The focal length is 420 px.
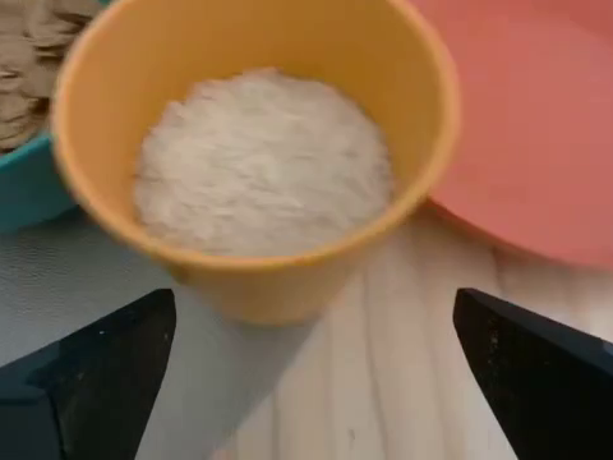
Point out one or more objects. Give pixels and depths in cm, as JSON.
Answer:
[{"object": "cup", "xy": [257, 152], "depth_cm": 11.1}]

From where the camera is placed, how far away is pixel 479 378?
0.10m

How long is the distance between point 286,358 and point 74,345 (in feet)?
0.35

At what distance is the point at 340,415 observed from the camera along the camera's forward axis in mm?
160

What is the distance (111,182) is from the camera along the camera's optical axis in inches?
3.78

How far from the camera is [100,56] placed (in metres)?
0.09

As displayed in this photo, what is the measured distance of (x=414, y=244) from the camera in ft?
0.62

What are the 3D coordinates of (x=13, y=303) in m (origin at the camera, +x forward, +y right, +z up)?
(0.166, -0.124, -0.031)

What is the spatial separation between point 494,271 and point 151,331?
0.15 metres

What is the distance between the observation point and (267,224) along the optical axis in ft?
0.34

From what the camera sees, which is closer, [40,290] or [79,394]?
[79,394]

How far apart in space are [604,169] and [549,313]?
0.07 meters

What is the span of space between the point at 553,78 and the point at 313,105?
6.67 inches

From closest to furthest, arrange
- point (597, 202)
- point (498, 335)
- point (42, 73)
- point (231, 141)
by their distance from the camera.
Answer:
1. point (498, 335)
2. point (231, 141)
3. point (42, 73)
4. point (597, 202)

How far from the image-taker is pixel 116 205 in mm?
93

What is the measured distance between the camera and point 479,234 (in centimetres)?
16.6

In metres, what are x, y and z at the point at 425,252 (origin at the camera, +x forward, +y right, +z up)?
(0.189, 0.053, -0.010)

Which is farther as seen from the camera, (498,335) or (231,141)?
(231,141)
